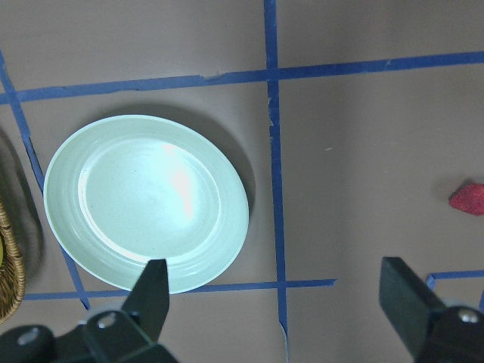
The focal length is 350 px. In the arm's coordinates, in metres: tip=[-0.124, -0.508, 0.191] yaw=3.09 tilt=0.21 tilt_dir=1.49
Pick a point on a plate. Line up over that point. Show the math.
Plate: pixel (140, 190)
Going straight down, the gripper lands at: (265, 140)
Error right in the picture ~ -0.124 m
Error up in the picture ~ -0.049 m
Picture right, in the arm's axes = (cos(yaw), sin(yaw)) = (cos(3.09), sin(3.09)) = (-0.999, 0.052)
Picture up, in the arm's axes = (-sin(yaw), cos(yaw)) = (-0.052, -0.999)
Move = error right * picture right + error up * picture up = -0.124 * (-0.999, 0.052) + (-0.049) * (-0.052, -0.999) = (0.126, 0.043) m
Target = tip + move = (-0.124, -0.508) + (0.126, 0.043) = (0.002, -0.465) m
Length of the move = sqrt(0.126**2 + 0.043**2) = 0.133 m
Lined up already (within 0.02 m)? 0.133 >= 0.02, so no
